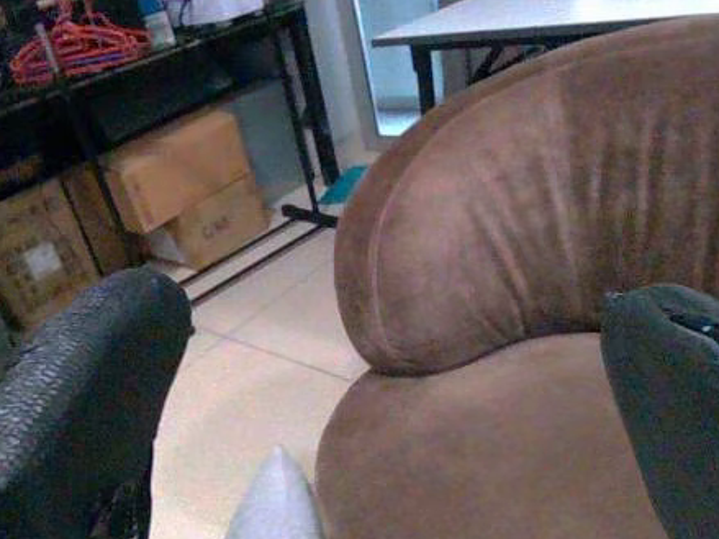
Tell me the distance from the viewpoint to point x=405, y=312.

I'd estimate 83.0 centimetres.

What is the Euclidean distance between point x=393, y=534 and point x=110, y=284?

I'd say 62.5 centimetres.

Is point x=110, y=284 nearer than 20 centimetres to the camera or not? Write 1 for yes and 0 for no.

1

